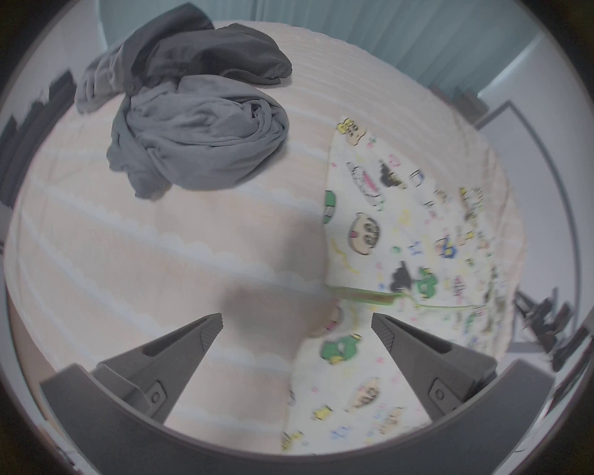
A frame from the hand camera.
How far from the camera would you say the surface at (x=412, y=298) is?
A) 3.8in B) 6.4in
B

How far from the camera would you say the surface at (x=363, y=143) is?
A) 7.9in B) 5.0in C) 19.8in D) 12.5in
A

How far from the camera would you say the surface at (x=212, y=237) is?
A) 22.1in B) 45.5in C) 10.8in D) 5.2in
D

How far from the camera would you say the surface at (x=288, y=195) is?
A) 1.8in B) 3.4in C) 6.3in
C

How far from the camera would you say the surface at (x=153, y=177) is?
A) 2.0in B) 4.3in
B

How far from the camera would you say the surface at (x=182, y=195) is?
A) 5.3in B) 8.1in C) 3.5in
A

